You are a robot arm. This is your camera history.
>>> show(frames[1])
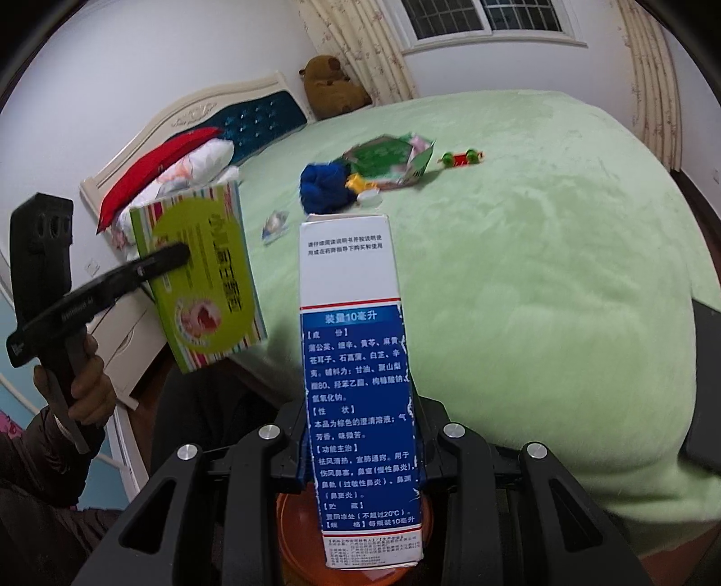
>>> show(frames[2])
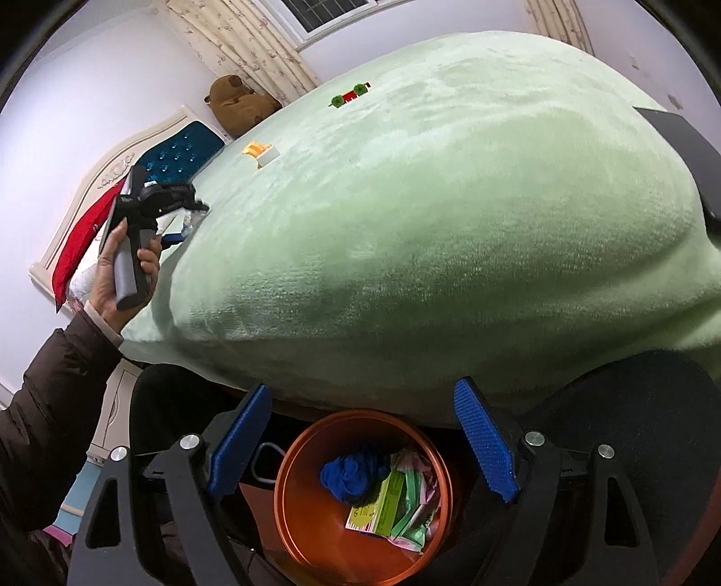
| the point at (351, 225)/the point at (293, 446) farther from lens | the point at (293, 446) |
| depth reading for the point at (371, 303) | 13.5 cm |
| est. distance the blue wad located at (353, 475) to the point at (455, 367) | 30.2 cm |
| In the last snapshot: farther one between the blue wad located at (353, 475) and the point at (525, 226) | the blue wad located at (353, 475) |
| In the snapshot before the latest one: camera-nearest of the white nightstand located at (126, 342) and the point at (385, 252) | the point at (385, 252) |
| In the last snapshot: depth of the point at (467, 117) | 12.2 cm |
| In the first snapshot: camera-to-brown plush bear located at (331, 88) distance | 183.3 cm |
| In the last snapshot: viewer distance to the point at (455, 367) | 15.3 cm |
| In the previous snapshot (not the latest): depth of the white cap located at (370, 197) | 35.5 cm |
